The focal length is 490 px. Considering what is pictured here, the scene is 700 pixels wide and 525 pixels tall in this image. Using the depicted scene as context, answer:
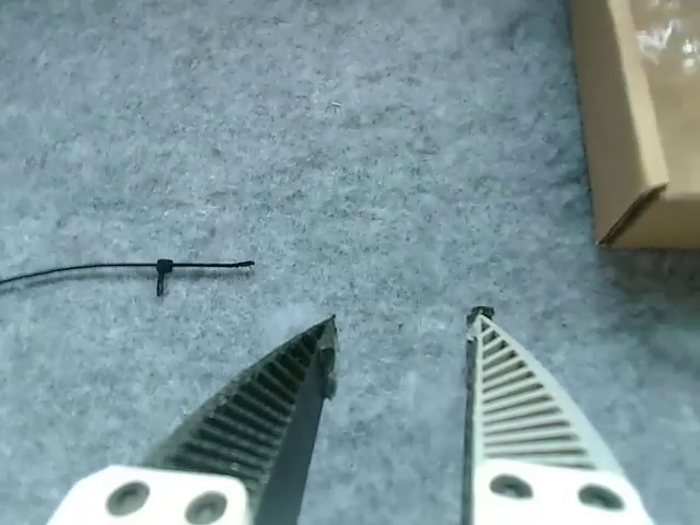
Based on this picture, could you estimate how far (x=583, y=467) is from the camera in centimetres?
8.1

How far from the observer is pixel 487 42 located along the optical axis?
7.44 inches

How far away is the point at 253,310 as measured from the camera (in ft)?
0.565

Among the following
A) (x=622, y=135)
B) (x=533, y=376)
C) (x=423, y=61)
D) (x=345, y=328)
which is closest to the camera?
(x=533, y=376)

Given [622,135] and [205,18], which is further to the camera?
[205,18]

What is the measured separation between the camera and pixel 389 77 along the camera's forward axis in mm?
192

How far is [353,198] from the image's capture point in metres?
0.179

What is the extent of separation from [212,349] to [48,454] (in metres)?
0.066

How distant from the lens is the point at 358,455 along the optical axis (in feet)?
0.499

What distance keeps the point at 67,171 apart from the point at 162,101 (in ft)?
0.160

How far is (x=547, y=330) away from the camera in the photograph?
15.4cm

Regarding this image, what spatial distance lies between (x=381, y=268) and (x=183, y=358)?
75 mm

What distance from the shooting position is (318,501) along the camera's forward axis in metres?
0.150

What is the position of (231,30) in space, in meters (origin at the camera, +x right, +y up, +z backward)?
(-0.052, 0.101, -0.215)

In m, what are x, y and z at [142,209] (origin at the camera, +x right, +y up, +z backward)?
(-0.081, 0.021, -0.193)

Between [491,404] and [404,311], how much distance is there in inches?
2.64

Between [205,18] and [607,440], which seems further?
[205,18]

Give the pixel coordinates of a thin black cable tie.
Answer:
(159, 268)
